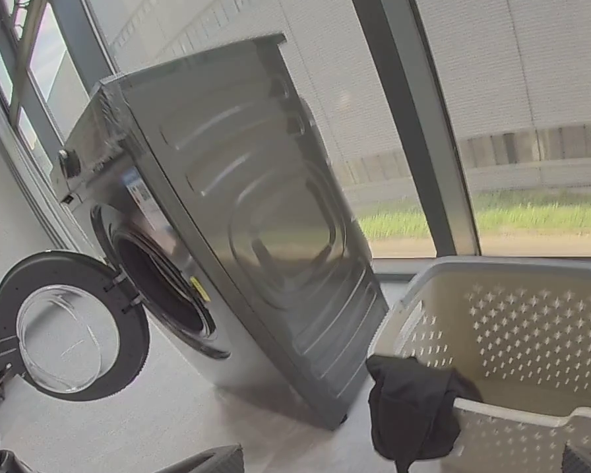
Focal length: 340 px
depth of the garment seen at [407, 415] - 0.367 meters.
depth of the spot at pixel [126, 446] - 1.119 meters.
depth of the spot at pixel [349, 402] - 0.788 meters.
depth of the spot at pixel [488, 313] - 0.559 meters.
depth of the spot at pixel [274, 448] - 0.813 meters.
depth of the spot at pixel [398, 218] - 1.098 meters.
